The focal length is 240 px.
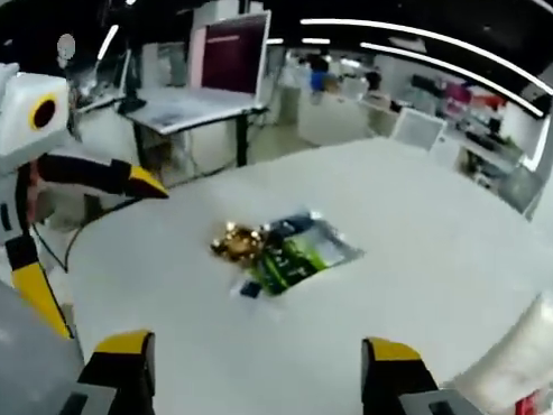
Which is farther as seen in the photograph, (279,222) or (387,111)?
(387,111)

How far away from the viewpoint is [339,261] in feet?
1.013

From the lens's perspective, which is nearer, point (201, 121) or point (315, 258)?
point (315, 258)

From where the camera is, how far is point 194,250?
0.304 metres

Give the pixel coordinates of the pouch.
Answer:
(530, 363)

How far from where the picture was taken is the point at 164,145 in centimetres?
196.8

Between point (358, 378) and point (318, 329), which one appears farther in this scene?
point (318, 329)

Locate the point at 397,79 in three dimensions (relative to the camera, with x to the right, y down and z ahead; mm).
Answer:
(2268, -2425, 3553)

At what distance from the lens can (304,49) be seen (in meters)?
3.890

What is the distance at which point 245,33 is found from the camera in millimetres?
462

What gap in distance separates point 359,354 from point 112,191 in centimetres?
29.2

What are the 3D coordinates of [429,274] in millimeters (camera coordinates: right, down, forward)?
(234, 95, 298)

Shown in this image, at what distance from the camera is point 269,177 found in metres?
0.506

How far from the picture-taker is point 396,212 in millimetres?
437

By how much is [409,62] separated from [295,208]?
4669 millimetres

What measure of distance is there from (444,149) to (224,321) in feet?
7.517

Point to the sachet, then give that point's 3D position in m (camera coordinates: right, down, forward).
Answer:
[292,251], at (0.021, 0.059, 0.315)

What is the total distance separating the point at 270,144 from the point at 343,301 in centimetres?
268.4

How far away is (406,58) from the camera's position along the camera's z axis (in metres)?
3.285

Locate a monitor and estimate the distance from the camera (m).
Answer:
(229,52), 0.517 m
